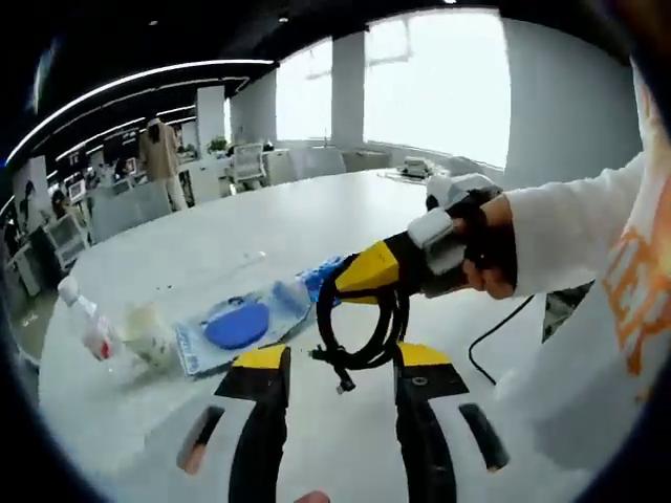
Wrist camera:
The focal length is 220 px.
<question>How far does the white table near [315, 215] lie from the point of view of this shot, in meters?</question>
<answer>About 0.707 m from the camera.</answer>
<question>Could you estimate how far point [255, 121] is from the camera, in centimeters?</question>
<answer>444.0 cm, roughly.</answer>
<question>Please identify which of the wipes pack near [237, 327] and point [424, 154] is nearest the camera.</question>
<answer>Closer: the wipes pack near [237, 327]</answer>
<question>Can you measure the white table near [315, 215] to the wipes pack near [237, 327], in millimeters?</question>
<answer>Looks like 480 mm.</answer>
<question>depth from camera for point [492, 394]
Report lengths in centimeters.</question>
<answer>19.7 cm or so.</answer>
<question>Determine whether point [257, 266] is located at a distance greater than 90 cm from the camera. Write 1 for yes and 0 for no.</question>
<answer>0</answer>
